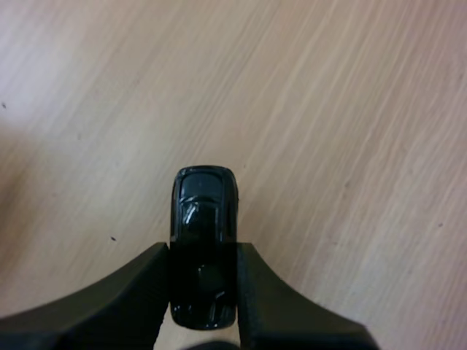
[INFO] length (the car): 6.6 centimetres
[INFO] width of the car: 2.7 centimetres
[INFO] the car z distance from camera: 11.5 centimetres
